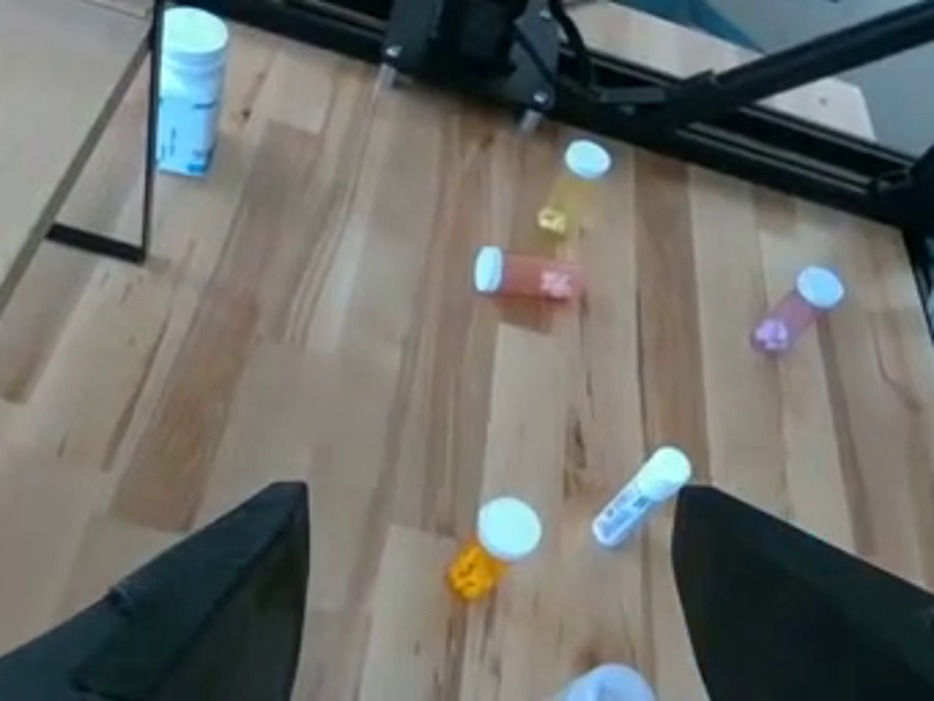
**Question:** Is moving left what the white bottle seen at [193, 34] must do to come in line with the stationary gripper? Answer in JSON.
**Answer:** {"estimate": false}

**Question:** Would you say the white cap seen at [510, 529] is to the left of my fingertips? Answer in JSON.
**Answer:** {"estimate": false}

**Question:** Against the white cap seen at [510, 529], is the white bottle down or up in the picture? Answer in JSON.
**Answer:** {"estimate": "up"}

